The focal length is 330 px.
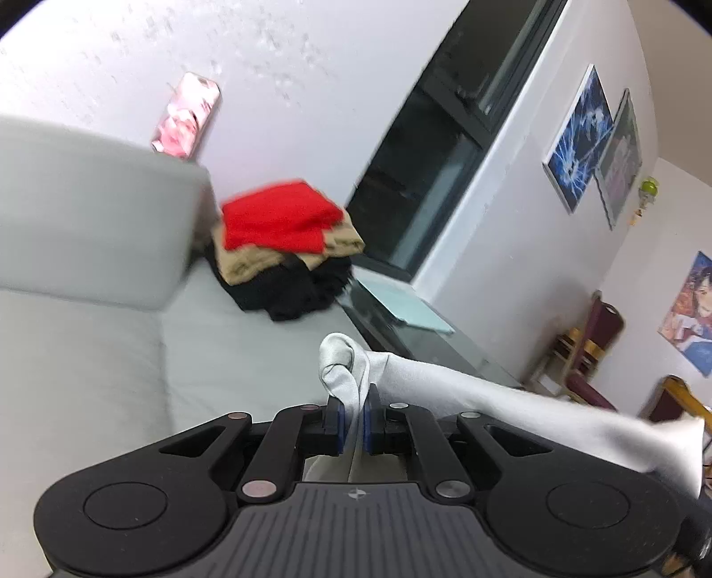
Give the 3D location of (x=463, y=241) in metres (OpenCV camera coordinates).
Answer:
(0.378, -0.265, 1.133)

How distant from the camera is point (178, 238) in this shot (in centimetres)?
47.2

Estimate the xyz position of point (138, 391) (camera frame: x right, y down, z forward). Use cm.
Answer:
(-26.5, 9.2, 32.8)

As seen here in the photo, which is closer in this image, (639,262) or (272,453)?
(272,453)

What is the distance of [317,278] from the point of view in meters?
0.501

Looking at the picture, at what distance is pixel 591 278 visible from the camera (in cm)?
205.9

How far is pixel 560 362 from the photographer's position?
6.818 feet

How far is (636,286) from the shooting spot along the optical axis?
1980mm

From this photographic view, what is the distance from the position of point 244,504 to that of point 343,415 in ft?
0.181

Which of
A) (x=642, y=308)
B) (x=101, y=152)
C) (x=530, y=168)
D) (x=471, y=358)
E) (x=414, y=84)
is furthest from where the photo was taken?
(x=642, y=308)

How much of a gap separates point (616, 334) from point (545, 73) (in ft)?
6.665

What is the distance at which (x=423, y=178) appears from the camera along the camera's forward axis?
39.08 inches

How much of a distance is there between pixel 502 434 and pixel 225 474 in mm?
74

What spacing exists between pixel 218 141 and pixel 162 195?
0.178m

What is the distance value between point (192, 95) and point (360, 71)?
355 millimetres

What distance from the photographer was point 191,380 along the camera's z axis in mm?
363

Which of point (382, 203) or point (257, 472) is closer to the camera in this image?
point (257, 472)

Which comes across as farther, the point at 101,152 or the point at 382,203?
the point at 382,203

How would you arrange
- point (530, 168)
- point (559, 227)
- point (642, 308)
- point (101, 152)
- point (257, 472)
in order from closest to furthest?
point (257, 472)
point (101, 152)
point (530, 168)
point (559, 227)
point (642, 308)

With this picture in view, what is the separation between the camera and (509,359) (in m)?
1.947

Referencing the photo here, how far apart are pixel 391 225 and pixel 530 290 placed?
990 millimetres

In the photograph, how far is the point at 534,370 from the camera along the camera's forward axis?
7.449 ft

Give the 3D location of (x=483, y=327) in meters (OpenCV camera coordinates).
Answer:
(0.601, 0.061, 1.531)
